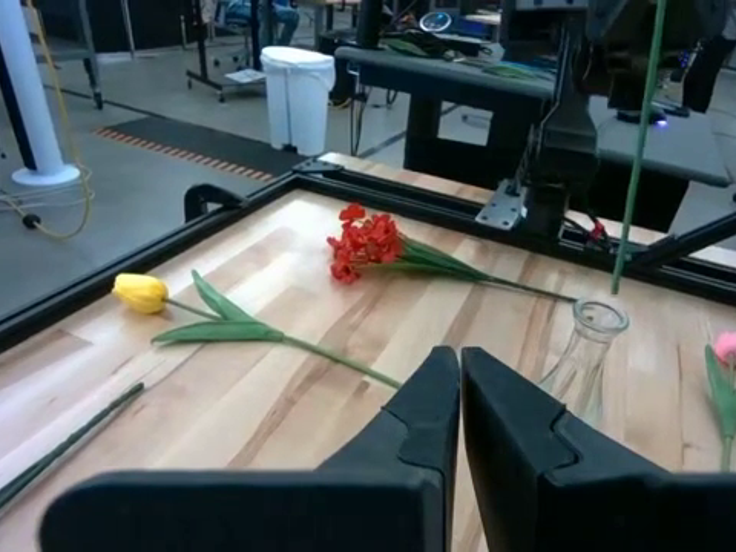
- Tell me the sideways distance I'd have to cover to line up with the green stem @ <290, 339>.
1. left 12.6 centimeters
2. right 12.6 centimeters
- 1.
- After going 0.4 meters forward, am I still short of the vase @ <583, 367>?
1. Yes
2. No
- 2.
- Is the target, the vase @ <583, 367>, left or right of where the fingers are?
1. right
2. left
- 1.
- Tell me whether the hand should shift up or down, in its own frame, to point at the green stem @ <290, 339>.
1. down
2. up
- 1.
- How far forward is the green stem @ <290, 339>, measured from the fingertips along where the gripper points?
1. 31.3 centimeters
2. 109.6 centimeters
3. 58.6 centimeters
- 1.
